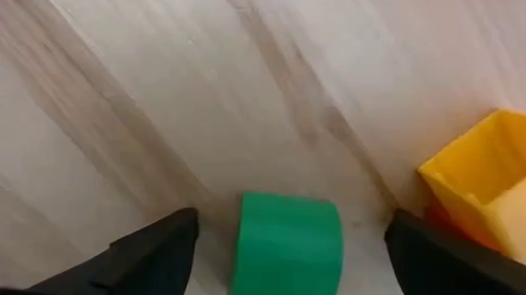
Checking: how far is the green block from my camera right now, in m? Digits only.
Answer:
0.089
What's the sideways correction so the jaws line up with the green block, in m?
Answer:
left: 0.004
